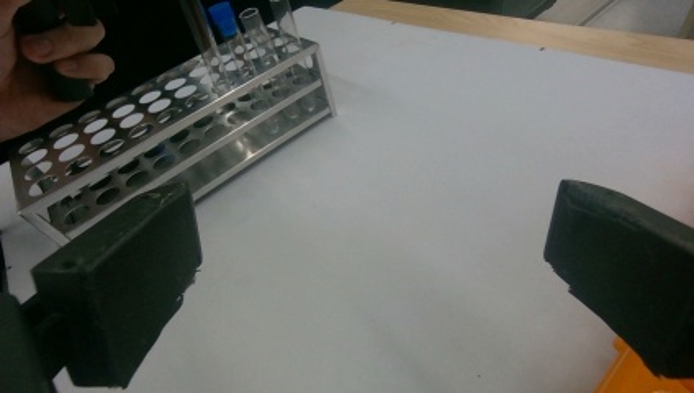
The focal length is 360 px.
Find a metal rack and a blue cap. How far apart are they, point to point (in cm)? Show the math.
Metal rack: at (189, 151), depth ≈ 28.2 cm
Blue cap: at (228, 18), depth ≈ 25.9 cm
Gap across the image ≈ 10.2 cm
Depth gap = 28.2 - 25.9 = 2.3 cm
Distance = √(gap across the image² + depth gap²) = √(10.2² + 2.3²) = 10.5 cm
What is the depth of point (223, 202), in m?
0.30
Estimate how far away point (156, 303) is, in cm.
7.0
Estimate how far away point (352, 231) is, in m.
0.25
